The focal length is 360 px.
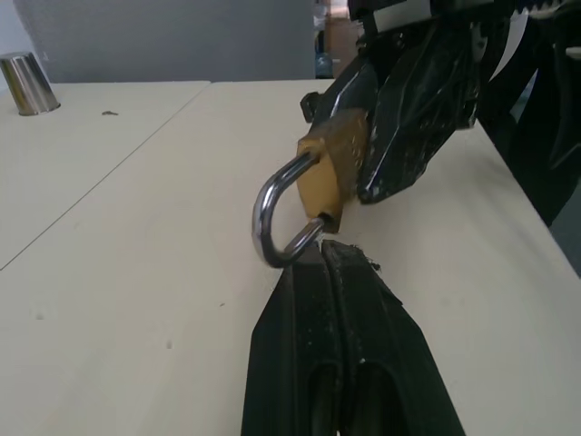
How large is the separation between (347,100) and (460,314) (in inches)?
5.58

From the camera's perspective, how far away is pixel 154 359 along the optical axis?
0.19 m

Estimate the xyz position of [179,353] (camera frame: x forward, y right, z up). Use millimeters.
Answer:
(188, -59, -71)

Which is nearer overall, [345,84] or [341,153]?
[341,153]

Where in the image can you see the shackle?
[272,222]

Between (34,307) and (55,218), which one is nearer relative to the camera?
(34,307)

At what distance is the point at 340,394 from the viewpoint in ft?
0.20

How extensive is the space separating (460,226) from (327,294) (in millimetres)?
221

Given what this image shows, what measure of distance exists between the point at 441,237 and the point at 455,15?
6.23 inches

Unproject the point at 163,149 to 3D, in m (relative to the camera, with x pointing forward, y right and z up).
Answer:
(0.385, -0.136, 0.076)

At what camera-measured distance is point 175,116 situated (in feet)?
1.51

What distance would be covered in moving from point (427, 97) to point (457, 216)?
18.3 cm

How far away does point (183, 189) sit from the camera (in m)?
0.32

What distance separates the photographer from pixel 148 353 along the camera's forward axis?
0.620ft

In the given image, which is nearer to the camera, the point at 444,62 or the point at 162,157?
the point at 444,62

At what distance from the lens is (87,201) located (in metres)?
0.31

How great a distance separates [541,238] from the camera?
0.801ft

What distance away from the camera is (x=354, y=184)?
0.323ft
